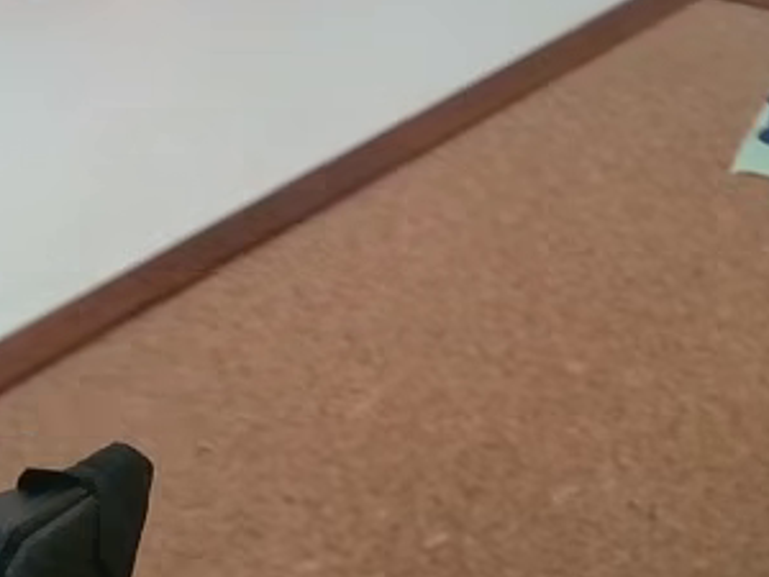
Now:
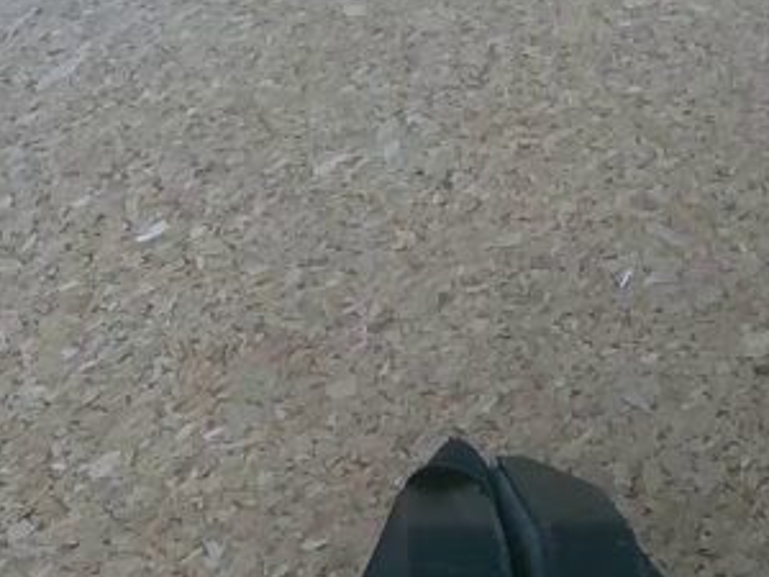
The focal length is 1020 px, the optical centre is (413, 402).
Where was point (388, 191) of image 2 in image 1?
[608, 518]
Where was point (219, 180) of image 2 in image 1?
[482, 501]
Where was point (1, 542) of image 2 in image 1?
out of view
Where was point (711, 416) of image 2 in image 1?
out of view
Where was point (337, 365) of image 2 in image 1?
out of view
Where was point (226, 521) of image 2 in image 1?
out of view
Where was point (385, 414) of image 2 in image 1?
out of view
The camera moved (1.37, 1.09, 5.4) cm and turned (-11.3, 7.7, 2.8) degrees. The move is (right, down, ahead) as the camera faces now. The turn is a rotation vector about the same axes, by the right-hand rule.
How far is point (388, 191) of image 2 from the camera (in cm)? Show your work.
Same point in image 1: (608, 518)
Lens distortion: small
With the camera's turn undone = (608, 518) rotated by (11.3, -7.7, -2.8) degrees = (468, 309)
Parallax in y = 309 − 191 = 118 px
Pixels from centre = 309 − 402 = -93 px
Depth = (focal length × move down − pixels from centre × move ahead) ÷ parallax = (1020 × 1.09 − (-93) × 5.4) ÷ 118 = (1111.8 − (-502.2)) ÷ 118 = 1614 ÷ 118 = 13.7 cm
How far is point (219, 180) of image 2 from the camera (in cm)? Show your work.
Same point in image 1: (482, 501)
Lens distortion: small
With the camera's turn undone = (482, 501) rotated by (11.3, -7.7, -2.8) degrees = (344, 299)
Parallax in x = 344 − 219 = 125 px
Pixels from centre = 344 − 413 = -69 px
Depth = (focal length × move right − pixels from centre × move ahead) ÷ parallax = (1020 × 1.37 − (-69) × 5.4) ÷ 125 = (1397.4 − (-372.6)) ÷ 125 = 1770 ÷ 125 = 14.2 cm
